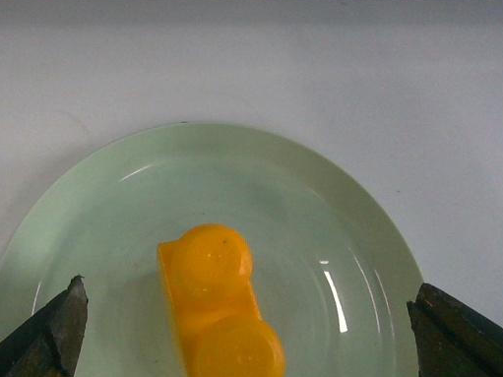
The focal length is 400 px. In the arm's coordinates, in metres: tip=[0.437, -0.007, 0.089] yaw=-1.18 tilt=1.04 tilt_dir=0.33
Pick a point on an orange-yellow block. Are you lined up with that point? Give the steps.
Orange-yellow block: pixel (221, 320)
Where the gripper would land, going straight down: (234, 326)
Offset right in the picture: about -0.003 m
Offset up in the picture: about 0.003 m
Picture right, in the arm's axes = (cos(yaw), sin(yaw)) = (cos(-1.18), sin(-1.18)) = (0.381, -0.925)
Picture up, in the arm's axes = (-sin(yaw), cos(yaw)) = (0.925, 0.381)
Move = offset right * picture right + offset up * picture up = -0.003 * (0.381, -0.925) + 0.003 * (0.925, 0.381) = (0.002, 0.004) m
Goal = tip + move = (0.437, -0.007) + (0.002, 0.004) = (0.439, -0.003) m
Length of the move = sqrt(0.002^2 + 0.004^2) = 0.004 m
Lined up (within 0.02 m)? 0.004 < 0.02, so yes
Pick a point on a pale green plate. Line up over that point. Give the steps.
Pale green plate: pixel (103, 226)
Where the gripper would land, going straight down: (234, 326)
Offset right in the picture: about -0.051 m
Offset up in the picture: about 0.057 m
Picture right, in the arm's axes = (cos(yaw), sin(yaw)) = (cos(-1.18), sin(-1.18)) = (0.381, -0.925)
Picture up, in the arm's axes = (-sin(yaw), cos(yaw)) = (0.925, 0.381)
Move = offset right * picture right + offset up * picture up = -0.051 * (0.381, -0.925) + 0.057 * (0.925, 0.381) = (0.033, 0.069) m
Goal = tip + move = (0.437, -0.007) + (0.033, 0.069) = (0.470, 0.062) m
Length of the move = sqrt(0.033^2 + 0.069^2) = 0.076 m
Lined up before moving (within 0.02 m)? 0.076 >= 0.02, so no
